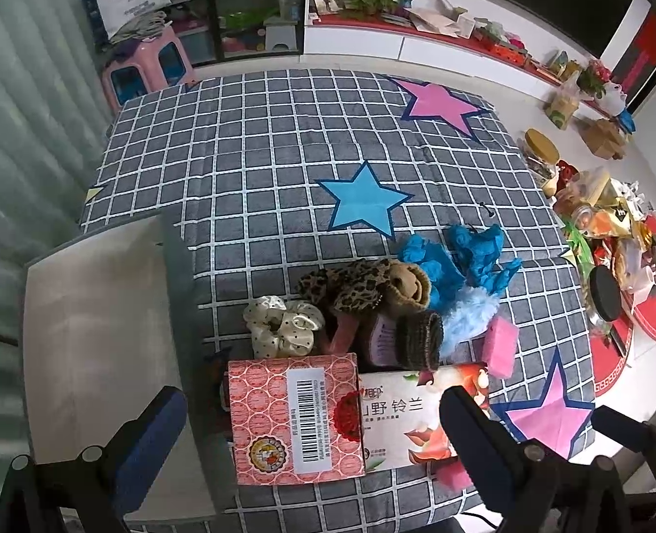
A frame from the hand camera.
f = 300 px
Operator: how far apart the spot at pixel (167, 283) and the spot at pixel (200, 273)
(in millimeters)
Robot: 106
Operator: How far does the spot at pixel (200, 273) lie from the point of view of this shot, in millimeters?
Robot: 332
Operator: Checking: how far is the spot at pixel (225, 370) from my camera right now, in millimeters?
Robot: 292
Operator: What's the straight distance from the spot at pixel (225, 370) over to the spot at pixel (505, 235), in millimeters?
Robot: 431
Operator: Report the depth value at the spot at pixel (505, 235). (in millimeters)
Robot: 407
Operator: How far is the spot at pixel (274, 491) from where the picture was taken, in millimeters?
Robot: 240
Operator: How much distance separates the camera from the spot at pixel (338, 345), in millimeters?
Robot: 278
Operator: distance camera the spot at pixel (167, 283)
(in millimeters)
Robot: 227
